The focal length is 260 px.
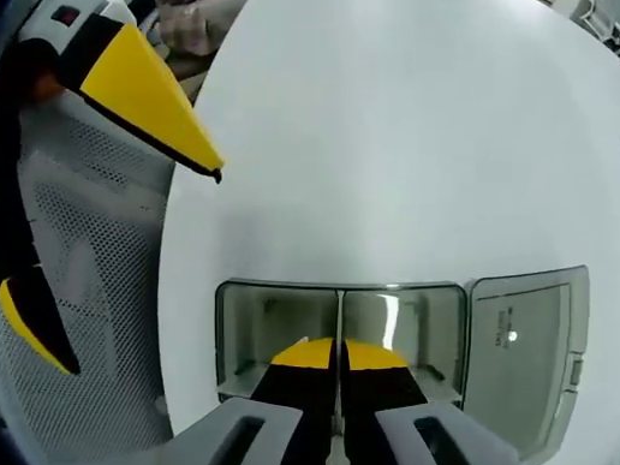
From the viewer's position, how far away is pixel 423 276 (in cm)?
14.2

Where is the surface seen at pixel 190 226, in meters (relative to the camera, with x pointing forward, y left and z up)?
(0.173, 0.088, 0.004)

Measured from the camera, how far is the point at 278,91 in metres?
0.189

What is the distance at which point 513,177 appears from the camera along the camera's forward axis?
5.71 inches

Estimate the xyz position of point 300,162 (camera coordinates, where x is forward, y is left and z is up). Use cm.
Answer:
(17.0, 0.7, 4.8)

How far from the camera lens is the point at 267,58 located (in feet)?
0.667

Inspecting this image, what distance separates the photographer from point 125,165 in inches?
6.39

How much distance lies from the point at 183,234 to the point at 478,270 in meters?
0.207

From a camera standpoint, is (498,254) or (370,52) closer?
(498,254)

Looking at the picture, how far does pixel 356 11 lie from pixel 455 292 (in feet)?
1.013

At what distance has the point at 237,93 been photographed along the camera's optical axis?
197 mm

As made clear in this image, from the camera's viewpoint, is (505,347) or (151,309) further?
(151,309)

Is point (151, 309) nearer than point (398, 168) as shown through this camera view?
No

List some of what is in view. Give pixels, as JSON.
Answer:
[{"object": "thin clear divider", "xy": [340, 315]}]

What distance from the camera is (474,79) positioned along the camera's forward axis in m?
0.169

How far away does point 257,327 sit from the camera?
149 mm

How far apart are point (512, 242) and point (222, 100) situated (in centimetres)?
26.2

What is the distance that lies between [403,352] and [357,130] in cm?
15.3
